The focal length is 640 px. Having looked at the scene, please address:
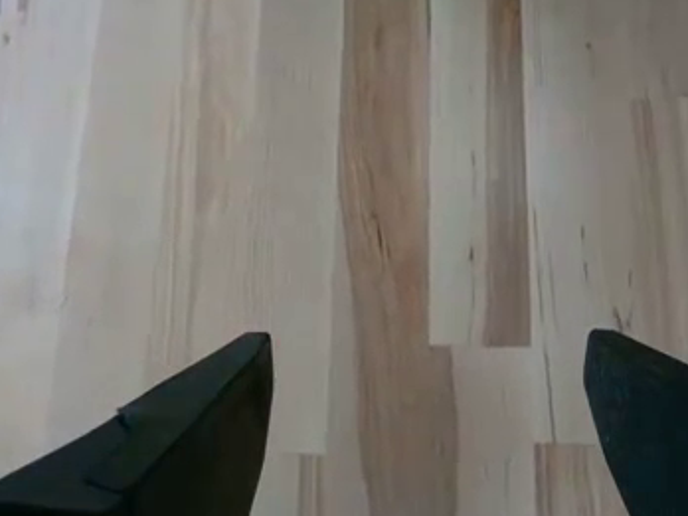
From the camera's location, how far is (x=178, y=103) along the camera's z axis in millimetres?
331

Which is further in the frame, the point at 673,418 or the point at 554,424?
the point at 554,424

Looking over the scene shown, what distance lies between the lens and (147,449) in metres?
0.066

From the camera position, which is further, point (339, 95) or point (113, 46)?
point (113, 46)

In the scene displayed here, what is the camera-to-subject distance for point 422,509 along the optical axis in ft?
0.880

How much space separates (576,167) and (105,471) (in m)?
0.265

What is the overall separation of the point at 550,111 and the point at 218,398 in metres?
0.256

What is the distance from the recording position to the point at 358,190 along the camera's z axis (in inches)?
11.93

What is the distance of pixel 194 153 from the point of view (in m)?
0.324

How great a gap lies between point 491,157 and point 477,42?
0.060 m

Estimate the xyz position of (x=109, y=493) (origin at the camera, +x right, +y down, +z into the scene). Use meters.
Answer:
(-0.021, 0.021, 0.058)

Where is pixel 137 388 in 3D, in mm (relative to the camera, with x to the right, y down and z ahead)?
(-96, 61, 304)

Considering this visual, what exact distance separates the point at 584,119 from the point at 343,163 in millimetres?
114

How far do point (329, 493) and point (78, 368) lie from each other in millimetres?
134

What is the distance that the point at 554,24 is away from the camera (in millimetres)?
301

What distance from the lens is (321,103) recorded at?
31.6 centimetres

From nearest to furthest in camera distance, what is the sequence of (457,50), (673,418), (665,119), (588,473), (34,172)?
(673,418), (588,473), (665,119), (457,50), (34,172)

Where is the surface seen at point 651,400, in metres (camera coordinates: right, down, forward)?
(0.042, 0.019, 0.084)

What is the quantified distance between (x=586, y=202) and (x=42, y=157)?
0.273m

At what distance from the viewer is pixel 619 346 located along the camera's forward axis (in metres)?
0.096

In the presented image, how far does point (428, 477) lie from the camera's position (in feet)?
0.887

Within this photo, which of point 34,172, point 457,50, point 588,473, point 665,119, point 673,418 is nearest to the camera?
point 673,418

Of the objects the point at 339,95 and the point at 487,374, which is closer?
the point at 487,374
